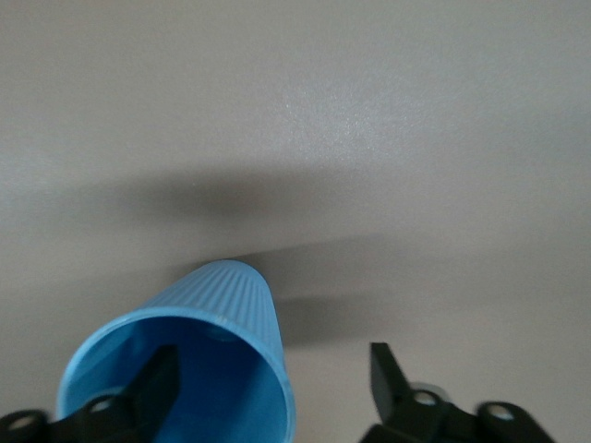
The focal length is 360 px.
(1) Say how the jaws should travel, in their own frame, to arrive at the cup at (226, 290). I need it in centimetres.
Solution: Left by 2.0 cm, up by 3.1 cm, back by 0.5 cm
